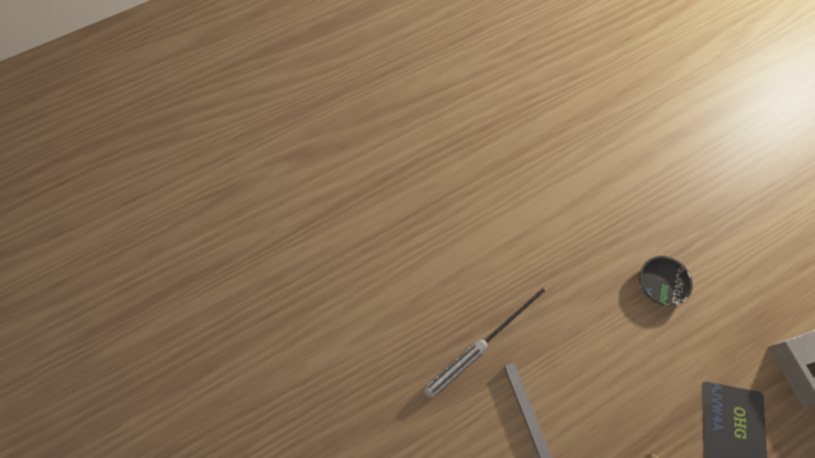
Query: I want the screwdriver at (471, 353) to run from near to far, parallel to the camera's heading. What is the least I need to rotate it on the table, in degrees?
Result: 50 degrees
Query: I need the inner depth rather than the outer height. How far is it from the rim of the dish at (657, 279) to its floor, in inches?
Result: 0.4 inches
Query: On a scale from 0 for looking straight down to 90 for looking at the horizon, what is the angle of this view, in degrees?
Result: 23 degrees
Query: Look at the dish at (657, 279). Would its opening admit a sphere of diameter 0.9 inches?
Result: Yes
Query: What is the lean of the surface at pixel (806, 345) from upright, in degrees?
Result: 90 degrees
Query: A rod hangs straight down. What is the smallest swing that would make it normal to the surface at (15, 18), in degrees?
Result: 90 degrees
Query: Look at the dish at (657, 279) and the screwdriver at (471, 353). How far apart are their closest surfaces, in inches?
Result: 3.6 inches
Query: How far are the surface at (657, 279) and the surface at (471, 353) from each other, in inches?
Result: 7.9 inches
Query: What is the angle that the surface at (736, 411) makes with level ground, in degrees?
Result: 0 degrees
